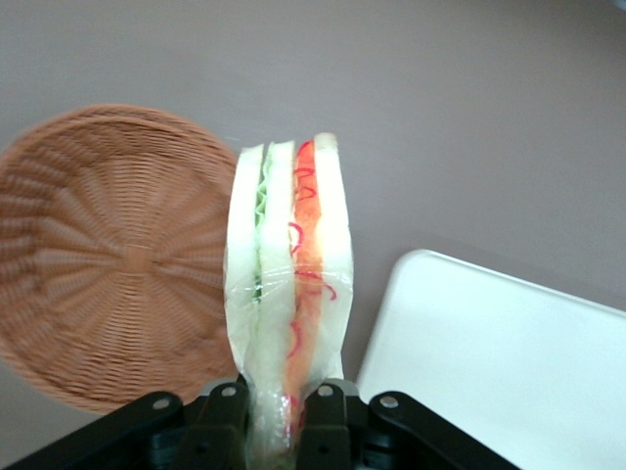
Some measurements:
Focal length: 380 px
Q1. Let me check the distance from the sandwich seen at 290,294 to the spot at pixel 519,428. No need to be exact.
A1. 43 cm

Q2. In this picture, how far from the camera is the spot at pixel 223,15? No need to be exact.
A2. 39 cm

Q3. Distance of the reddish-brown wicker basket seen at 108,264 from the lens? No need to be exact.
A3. 40 cm

